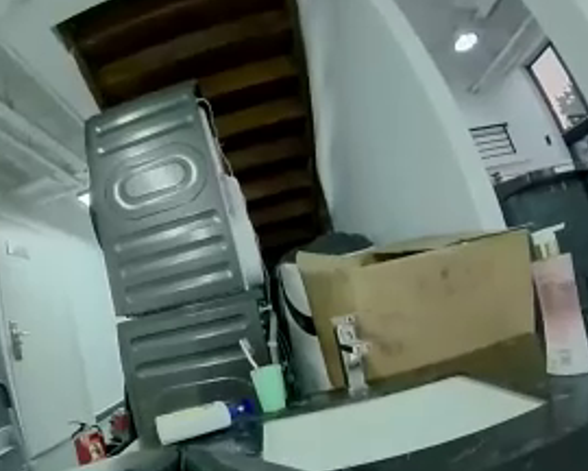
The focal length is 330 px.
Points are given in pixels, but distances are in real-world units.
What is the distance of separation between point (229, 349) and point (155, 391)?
0.975ft

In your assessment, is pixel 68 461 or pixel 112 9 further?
pixel 68 461

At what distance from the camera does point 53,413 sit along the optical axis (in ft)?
6.473

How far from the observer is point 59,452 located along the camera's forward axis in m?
1.786

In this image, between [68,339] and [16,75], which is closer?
[16,75]

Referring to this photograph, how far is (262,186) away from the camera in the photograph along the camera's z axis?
256.6cm

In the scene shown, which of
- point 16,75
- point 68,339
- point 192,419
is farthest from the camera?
point 68,339

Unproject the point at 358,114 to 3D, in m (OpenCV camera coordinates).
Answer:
(0.368, -0.659, 1.869)

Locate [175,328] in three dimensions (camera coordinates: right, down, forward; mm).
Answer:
(-381, 305, 1001)

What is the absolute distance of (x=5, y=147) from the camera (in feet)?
5.830

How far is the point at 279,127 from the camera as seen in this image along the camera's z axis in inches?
90.42

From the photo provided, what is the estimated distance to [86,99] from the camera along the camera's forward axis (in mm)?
1808

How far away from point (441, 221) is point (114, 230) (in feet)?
4.136

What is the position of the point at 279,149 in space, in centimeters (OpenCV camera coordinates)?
(-8.6, -61.5, 240.2)

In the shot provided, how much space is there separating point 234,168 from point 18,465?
2.514 m

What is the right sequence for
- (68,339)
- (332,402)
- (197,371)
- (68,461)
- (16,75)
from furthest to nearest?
(68,339)
(68,461)
(16,75)
(197,371)
(332,402)

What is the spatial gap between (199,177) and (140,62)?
1152 mm

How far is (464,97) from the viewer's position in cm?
211.4

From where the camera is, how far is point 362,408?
627mm

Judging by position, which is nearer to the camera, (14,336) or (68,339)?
(14,336)

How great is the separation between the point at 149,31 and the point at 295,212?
171.6 centimetres

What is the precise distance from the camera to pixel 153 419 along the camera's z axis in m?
0.926

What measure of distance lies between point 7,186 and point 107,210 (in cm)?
220.3
